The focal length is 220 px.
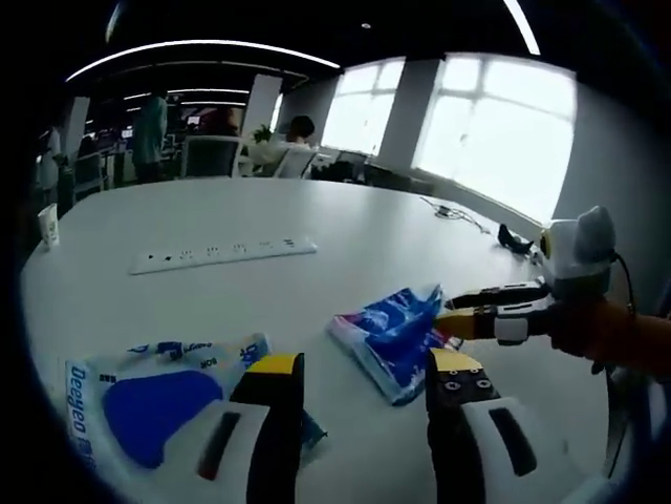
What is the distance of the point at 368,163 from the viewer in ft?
8.742

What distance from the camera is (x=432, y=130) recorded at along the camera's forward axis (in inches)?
87.12

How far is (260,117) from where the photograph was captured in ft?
13.447

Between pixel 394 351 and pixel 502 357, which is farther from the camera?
pixel 502 357

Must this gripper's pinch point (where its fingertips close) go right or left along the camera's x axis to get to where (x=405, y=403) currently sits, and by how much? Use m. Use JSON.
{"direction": "right", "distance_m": 0.042}

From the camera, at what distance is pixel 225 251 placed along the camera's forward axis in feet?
0.920

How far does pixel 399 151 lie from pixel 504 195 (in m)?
1.437

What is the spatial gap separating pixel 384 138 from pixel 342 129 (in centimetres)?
109.7

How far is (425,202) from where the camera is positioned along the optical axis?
1.125 metres

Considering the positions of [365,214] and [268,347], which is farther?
[365,214]

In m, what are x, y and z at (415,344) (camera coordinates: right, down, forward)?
(0.058, 0.084, 0.202)

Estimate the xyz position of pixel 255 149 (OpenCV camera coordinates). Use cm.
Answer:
(-75.6, -81.1, 138.3)

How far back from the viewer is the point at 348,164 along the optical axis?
2355 mm

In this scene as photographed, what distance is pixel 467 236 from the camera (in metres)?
0.700

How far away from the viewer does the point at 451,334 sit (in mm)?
192

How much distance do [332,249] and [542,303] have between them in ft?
1.014

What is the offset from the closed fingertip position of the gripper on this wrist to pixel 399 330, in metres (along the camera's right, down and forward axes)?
(0.041, 0.013, 0.066)

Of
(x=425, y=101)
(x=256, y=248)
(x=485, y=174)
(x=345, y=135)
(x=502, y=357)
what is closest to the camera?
(x=502, y=357)

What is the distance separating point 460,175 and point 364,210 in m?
1.922

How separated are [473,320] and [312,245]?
268 mm

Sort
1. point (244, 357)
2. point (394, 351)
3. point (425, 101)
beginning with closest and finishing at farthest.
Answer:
point (244, 357) → point (394, 351) → point (425, 101)

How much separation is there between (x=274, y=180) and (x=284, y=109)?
5.980m

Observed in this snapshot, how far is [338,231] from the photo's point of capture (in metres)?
0.444

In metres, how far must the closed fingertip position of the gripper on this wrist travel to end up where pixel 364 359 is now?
0.053

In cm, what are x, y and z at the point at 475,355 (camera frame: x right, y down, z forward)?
(13.8, 11.2, 21.5)

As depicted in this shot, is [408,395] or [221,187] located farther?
[221,187]

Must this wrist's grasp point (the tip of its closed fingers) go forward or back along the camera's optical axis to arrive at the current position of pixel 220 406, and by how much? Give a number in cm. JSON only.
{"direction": "back", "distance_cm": 6.9}
